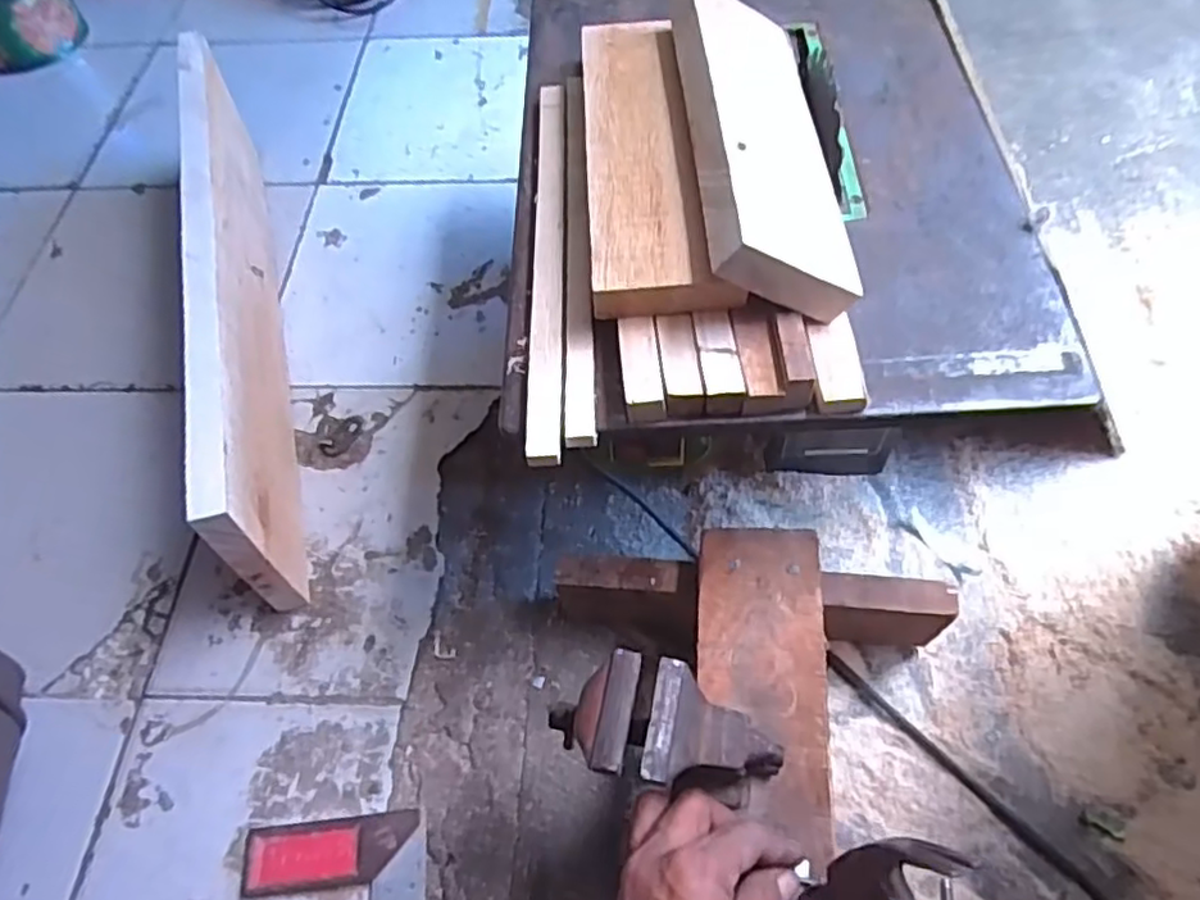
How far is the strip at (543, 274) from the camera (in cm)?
49.7
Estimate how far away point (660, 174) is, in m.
0.485
